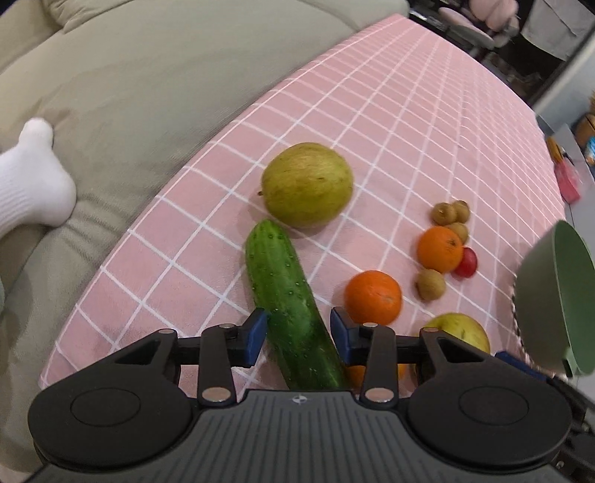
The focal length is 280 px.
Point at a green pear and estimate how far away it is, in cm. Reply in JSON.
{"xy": [307, 185], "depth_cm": 18.5}
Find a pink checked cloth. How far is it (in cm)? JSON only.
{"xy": [391, 123], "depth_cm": 32.4}
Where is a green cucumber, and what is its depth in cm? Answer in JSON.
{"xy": [286, 297], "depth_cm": 17.0}
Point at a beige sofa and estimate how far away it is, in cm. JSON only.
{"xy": [130, 93], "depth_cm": 25.1}
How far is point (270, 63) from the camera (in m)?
0.34
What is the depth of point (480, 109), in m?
0.45
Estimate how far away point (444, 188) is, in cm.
29.7
